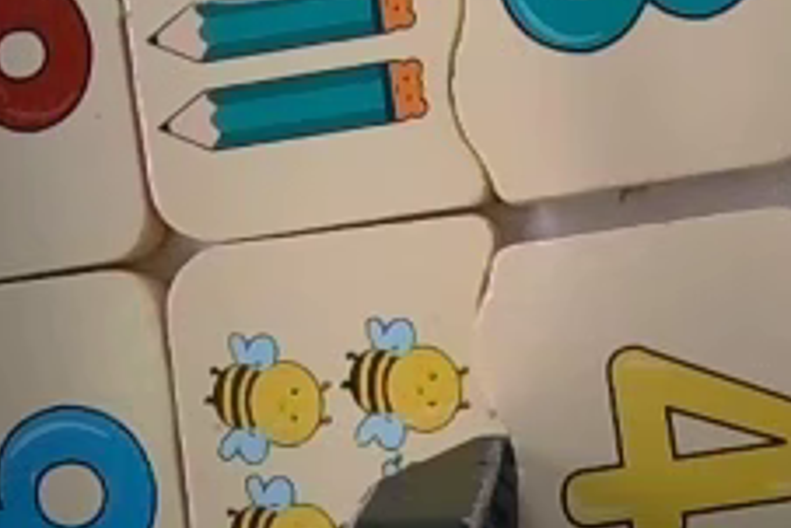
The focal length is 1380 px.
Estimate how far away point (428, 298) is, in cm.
11.0
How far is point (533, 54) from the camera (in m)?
0.108
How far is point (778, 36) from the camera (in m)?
0.106
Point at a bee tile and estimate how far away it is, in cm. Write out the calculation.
Position in the image: (313, 449)
Endpoints: (185, 461), (494, 425)
Span in the image = sqrt((494 - 185)^2 + (461 - 425)^2) = 311 px
True span ≈ 2.6 cm
Distance = focal length * true span / span in the image = 1380 * 2.6 / 311 = 11.5 cm
